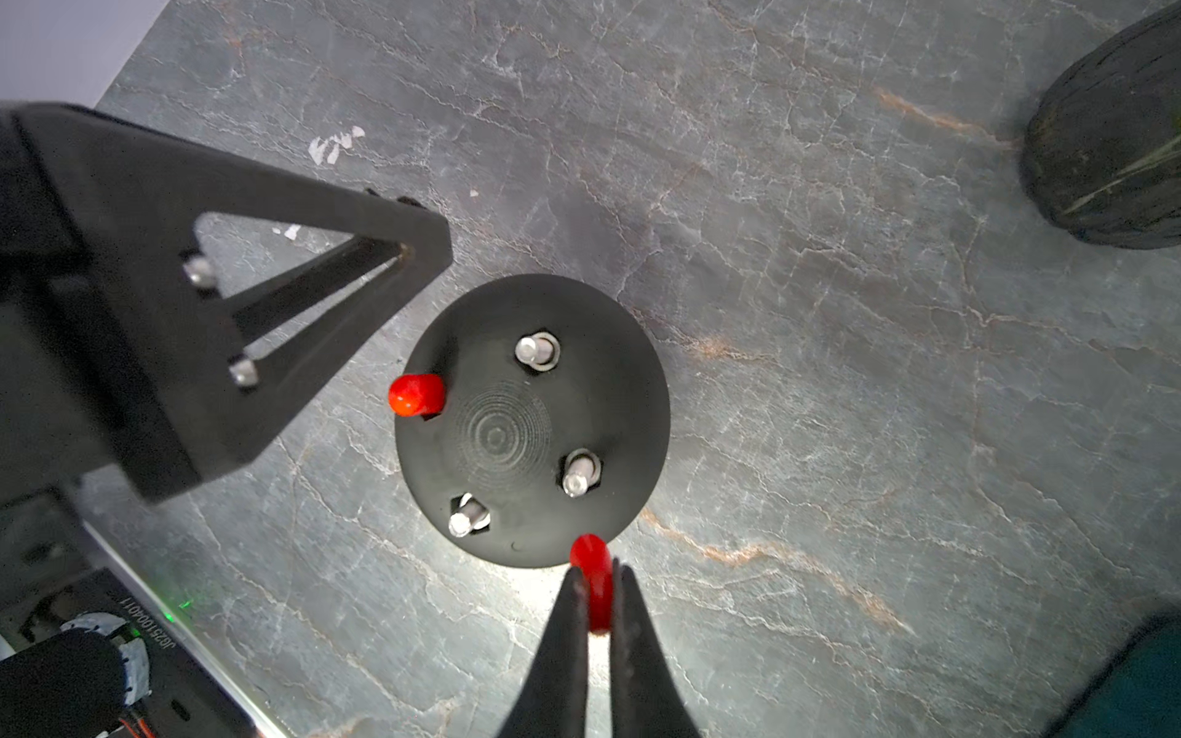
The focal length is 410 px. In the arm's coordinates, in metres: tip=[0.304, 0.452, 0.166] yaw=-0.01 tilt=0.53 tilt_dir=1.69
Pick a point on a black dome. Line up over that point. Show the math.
Black dome: pixel (510, 440)
Where the gripper would land: (596, 595)
Offset right in the image ≈ -0.030 m
Offset up in the image ≈ 0.029 m
Image right, in the arm's axes = (cos(yaw), sin(yaw)) = (cos(-0.01), sin(-0.01)) = (1.000, -0.010)
Image up, in the arm's axes = (-sin(yaw), cos(yaw)) = (0.010, 1.000)
Move = offset right * image right + offset up * image up = -0.030 * (1.000, -0.010) + 0.029 * (0.010, 1.000) = (-0.030, 0.029) m
New position = tip + move = (0.304, 0.452) + (-0.030, 0.029) = (0.274, 0.481) m
Length of the move = sqrt((-0.030)^2 + 0.029^2) = 0.042 m
Lined up before moving (within 0.02 m)? 0.042 >= 0.02, so no
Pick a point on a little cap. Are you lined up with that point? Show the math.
Little cap: pixel (594, 585)
Where the gripper would land: (596, 595)
Offset right in the image ≈ 0.000 m
Offset up in the image ≈ 0.005 m
Image right, in the arm's axes = (cos(yaw), sin(yaw)) = (cos(-0.01), sin(-0.01)) = (1.000, -0.010)
Image up, in the arm's axes = (-sin(yaw), cos(yaw)) = (0.010, 1.000)
Move = offset right * image right + offset up * image up = 0.000 * (1.000, -0.010) + 0.005 * (0.010, 1.000) = (0.000, 0.005) m
New position = tip + move = (0.304, 0.452) + (0.000, 0.005) = (0.304, 0.457) m
Length of the move = sqrt(0.000^2 + 0.005^2) = 0.005 m
Lined up (within 0.02 m)? 0.005 < 0.02, so yes
